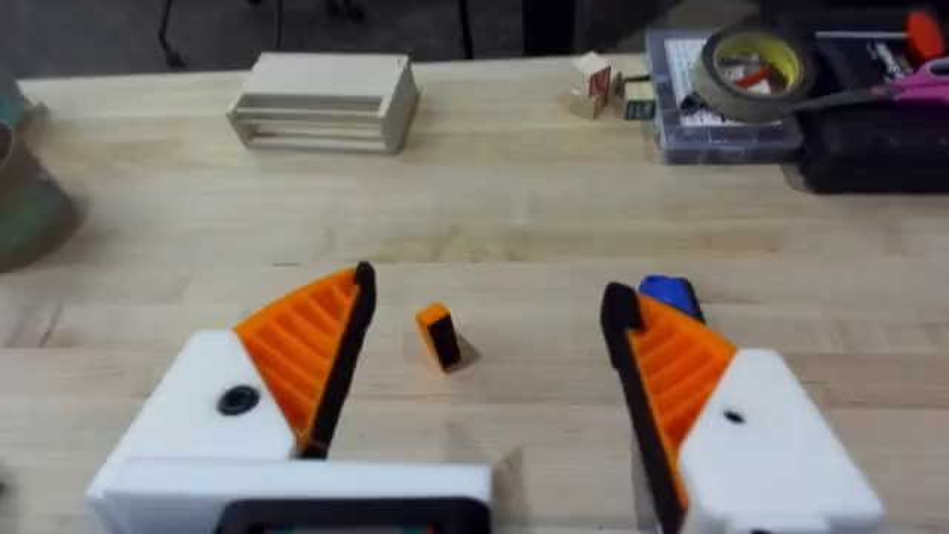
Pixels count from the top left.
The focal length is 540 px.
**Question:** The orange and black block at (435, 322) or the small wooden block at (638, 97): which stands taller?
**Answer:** It's the orange and black block.

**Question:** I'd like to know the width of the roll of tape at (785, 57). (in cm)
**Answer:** Something like 10.2 centimetres.

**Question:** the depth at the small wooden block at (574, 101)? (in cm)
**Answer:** 60.4 centimetres, roughly.

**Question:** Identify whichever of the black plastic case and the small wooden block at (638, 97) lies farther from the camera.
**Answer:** The small wooden block, I'd say.

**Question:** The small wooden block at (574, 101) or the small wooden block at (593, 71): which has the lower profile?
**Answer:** It's the small wooden block at (574, 101).

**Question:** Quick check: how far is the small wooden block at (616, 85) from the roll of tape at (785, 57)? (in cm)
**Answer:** Just about 16.7 centimetres.

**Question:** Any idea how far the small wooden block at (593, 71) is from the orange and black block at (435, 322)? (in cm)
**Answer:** Approximately 33.8 centimetres.

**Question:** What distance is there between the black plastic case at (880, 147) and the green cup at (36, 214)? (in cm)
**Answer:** roughly 79.8 centimetres

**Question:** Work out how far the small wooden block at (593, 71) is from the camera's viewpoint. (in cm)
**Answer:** Around 56.7 centimetres.

